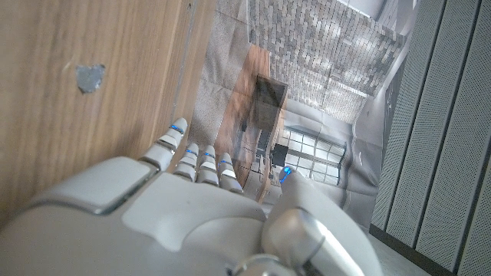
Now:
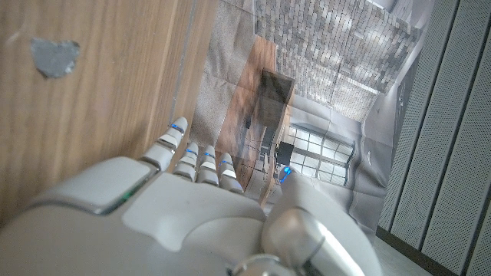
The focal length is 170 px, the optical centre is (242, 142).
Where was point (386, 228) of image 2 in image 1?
[381, 227]
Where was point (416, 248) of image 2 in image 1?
[411, 246]
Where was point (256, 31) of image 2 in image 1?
[250, 39]
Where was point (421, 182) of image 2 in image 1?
[413, 182]
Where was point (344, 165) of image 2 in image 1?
[337, 165]
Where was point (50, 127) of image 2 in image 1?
[83, 130]
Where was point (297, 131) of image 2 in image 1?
[291, 133]
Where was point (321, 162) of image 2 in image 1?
[314, 162]
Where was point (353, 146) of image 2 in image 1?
[344, 146]
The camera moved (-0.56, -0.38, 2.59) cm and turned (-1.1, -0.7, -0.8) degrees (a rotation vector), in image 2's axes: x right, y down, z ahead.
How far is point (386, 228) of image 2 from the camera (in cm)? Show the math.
In image 1: (381, 227)
Lens distortion: small, but non-square pixels can throw off triangulation
Depth ≈ 133.9 cm
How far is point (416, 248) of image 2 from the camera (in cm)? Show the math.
In image 1: (411, 246)
Lens distortion: small, but non-square pixels can throw off triangulation
Depth ≈ 114.0 cm
